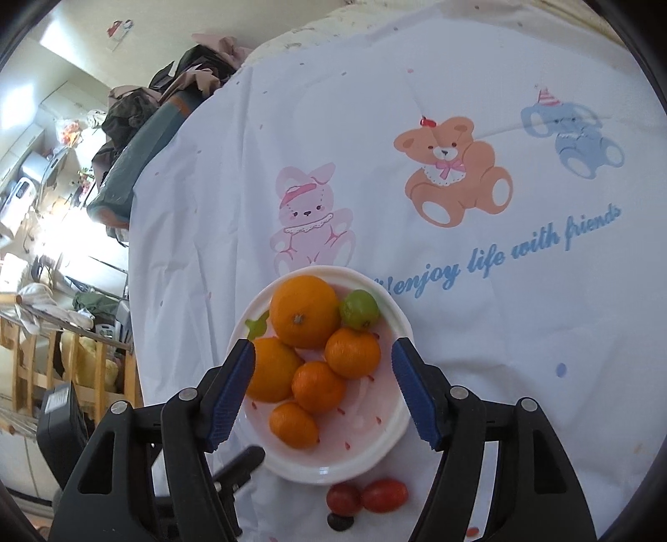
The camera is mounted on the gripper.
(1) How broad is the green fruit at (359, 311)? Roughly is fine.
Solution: 3 cm
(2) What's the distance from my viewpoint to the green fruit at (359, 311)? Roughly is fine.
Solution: 19 cm
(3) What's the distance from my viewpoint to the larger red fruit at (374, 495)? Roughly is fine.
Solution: 14 cm
